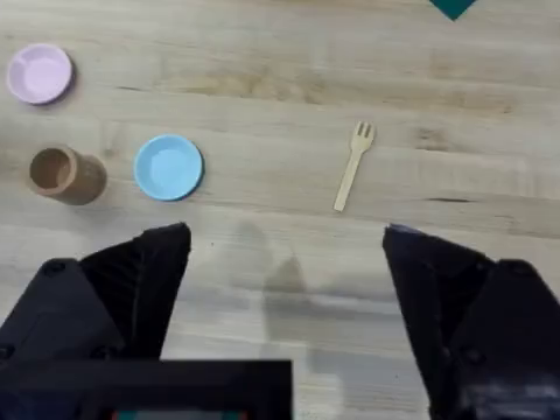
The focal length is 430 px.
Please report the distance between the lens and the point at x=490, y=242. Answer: Looks like 0.477 m.
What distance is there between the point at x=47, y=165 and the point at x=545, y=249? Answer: Straight line: 0.558 m.
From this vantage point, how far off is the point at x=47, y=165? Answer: 0.467 m, roughly.
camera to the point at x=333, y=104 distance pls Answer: I'd estimate 0.511 m.
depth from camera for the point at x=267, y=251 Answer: Close to 0.484 m.
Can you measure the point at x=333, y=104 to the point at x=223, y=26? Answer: 0.172 m or so.
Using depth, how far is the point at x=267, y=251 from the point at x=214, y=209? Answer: My estimate is 0.079 m.
